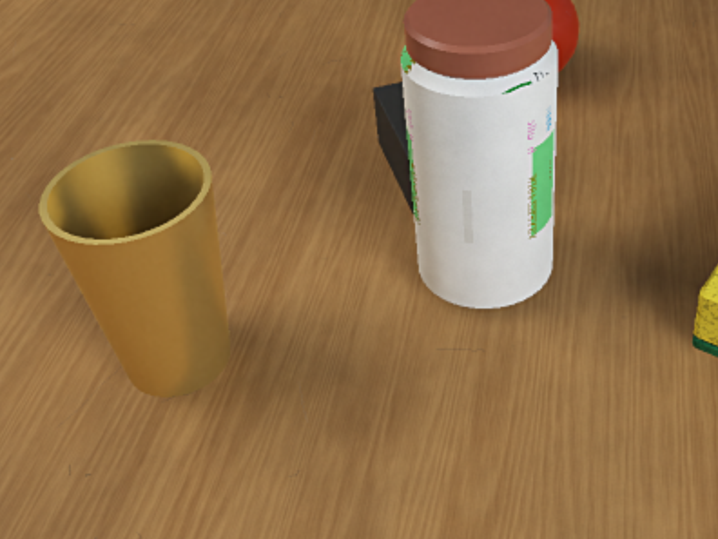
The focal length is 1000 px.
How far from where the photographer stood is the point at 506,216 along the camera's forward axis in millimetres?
431

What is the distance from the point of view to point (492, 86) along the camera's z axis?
0.39 metres

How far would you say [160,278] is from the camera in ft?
1.32

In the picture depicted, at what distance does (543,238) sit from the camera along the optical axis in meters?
0.45

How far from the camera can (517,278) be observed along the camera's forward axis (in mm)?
458

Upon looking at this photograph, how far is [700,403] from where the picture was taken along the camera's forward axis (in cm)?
42.0

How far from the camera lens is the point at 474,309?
0.48 metres

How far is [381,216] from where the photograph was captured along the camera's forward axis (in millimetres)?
536

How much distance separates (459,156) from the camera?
1.350 feet
